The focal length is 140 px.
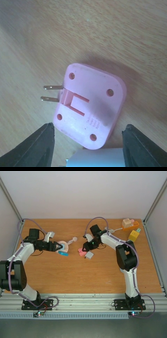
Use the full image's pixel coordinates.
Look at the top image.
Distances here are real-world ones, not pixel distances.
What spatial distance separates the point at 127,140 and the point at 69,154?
8.7 centimetres

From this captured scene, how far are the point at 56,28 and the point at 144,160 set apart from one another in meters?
0.135

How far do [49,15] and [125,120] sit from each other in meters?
0.128

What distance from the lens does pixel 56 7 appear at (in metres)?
0.144

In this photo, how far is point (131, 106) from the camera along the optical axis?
0.381ft

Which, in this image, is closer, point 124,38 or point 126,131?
point 126,131

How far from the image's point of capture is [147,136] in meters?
0.112

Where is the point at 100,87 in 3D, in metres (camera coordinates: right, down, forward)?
(0.013, 0.003, 0.110)

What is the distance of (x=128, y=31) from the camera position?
0.113 m

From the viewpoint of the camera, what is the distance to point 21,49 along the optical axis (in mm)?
172

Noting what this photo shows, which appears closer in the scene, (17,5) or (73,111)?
(73,111)

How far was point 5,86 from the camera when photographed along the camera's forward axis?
7.51 inches

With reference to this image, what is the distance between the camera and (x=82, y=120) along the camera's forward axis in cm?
12.0

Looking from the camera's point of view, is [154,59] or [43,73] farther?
[43,73]

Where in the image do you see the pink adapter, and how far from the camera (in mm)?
(89, 105), 116 mm

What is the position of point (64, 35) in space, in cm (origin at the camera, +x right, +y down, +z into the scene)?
(-1.9, -4.8, 14.2)

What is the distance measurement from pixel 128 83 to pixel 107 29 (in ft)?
0.161

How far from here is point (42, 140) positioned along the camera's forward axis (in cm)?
8.0
